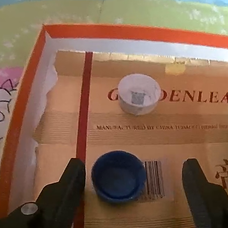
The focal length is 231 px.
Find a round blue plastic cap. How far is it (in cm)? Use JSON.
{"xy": [118, 181], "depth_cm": 12.6}
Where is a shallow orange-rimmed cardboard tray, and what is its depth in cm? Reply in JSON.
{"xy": [158, 33], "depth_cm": 18.7}
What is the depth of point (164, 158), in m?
0.147
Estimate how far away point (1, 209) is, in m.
0.092
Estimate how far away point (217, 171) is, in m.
0.144
